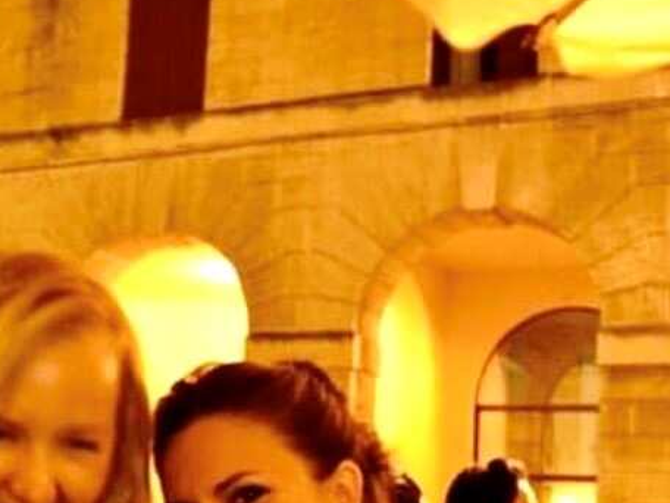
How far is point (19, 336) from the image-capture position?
73.3 inches

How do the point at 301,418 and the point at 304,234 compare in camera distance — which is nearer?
the point at 301,418

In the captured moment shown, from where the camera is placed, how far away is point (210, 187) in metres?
11.8

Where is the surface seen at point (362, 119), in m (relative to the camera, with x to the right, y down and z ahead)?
(0.22, -1.14, 11.40)

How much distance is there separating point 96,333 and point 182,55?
10794 mm

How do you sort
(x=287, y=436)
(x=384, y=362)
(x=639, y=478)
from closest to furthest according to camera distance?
(x=287, y=436)
(x=639, y=478)
(x=384, y=362)

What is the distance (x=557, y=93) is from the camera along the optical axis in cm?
1083

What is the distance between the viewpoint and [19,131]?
41.8ft

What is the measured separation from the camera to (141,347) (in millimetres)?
2073

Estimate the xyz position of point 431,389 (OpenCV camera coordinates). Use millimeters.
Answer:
(957, 1384, 12843)

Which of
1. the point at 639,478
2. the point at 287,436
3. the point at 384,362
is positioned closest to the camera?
the point at 287,436

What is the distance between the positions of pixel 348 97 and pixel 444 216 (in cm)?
141

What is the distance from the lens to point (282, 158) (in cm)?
1160

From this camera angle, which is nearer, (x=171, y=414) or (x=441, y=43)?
(x=171, y=414)

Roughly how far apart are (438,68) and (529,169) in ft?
4.33

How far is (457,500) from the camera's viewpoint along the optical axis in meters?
6.01

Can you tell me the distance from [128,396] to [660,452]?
28.0 feet

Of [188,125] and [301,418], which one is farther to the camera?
[188,125]

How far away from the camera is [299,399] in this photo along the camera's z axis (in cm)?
205

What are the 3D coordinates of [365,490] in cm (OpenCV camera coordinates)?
(5, 42, 221)

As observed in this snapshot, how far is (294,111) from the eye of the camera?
38.1ft

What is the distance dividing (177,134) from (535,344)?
424 centimetres

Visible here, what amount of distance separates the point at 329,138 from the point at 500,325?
116 inches
